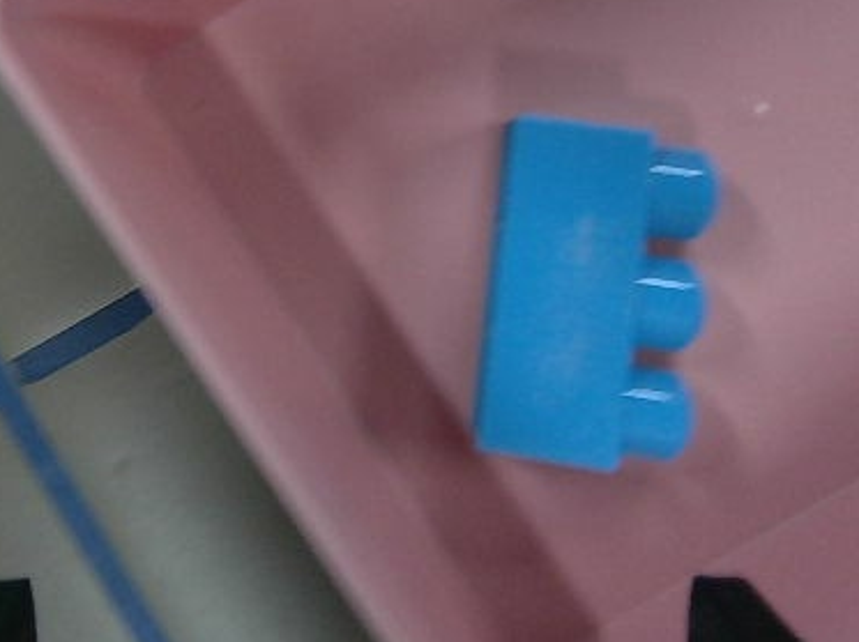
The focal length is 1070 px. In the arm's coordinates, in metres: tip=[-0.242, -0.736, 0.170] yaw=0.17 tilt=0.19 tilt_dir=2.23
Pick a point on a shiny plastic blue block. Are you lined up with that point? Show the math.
Shiny plastic blue block: at (567, 321)
Where the gripper would land: (381, 422)
Gap right in the picture ≈ 0.052 m
Gap up in the picture ≈ 0.033 m
Picture right, in the arm's axes = (cos(yaw), sin(yaw)) = (cos(0.17), sin(0.17)) = (0.986, 0.169)
Picture up, in the arm's axes = (-sin(yaw), cos(yaw)) = (-0.169, 0.986)
Move = gap right * picture right + gap up * picture up = 0.052 * (0.986, 0.169) + 0.033 * (-0.169, 0.986) = (0.046, 0.041) m
Target = tip + move = (-0.242, -0.736) + (0.046, 0.041) = (-0.196, -0.695) m
Distance to move = sqrt(0.046^2 + 0.041^2) = 0.062 m
Lined up (within 0.02 m)? 0.062 >= 0.02, so no
